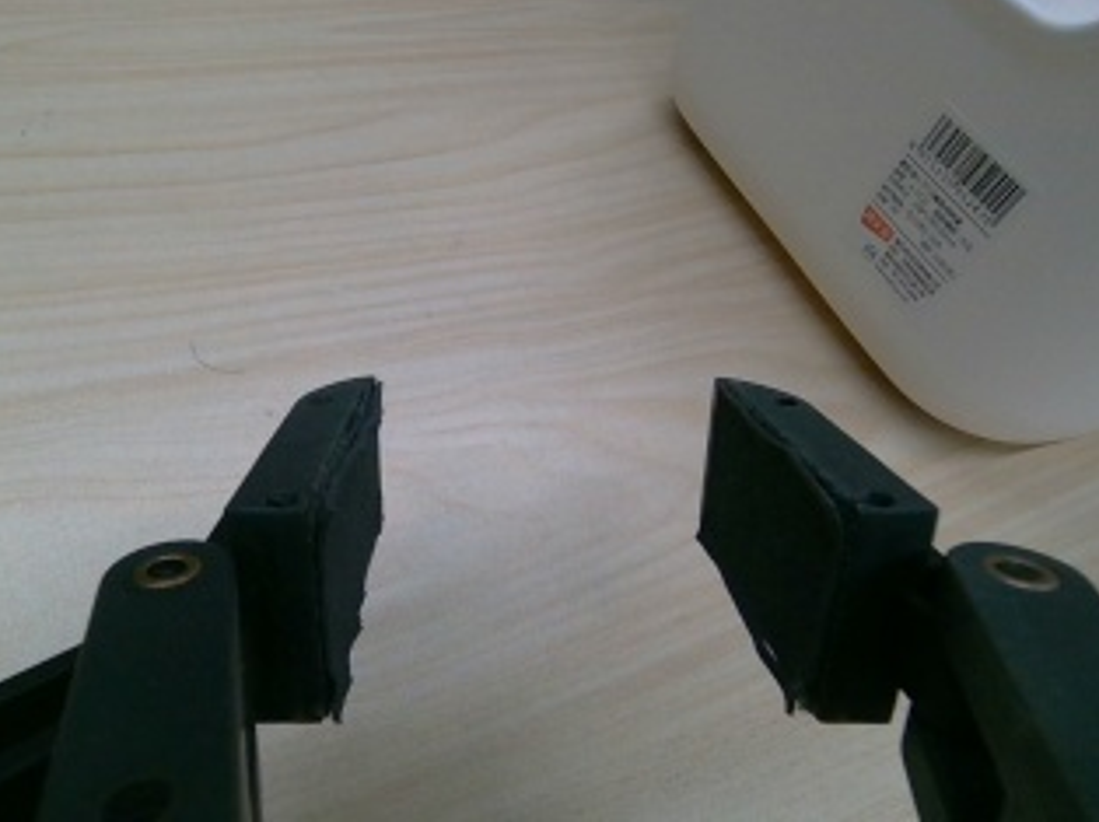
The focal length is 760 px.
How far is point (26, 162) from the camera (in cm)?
19.6
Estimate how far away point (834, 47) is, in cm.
17.4
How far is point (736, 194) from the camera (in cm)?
23.4
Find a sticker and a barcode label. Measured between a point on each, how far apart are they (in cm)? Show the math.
Sticker: pixel (950, 197), depth ≈ 15.5 cm
Barcode label: pixel (950, 145), depth ≈ 15.2 cm
Difference in the image plane ≈ 1.0 cm
Depth difference = 15.5 - 15.2 = 0.3 cm
Total distance = √(difference in the image plane² + depth difference²) = √(1.0² + 0.3²) = 1.0 cm
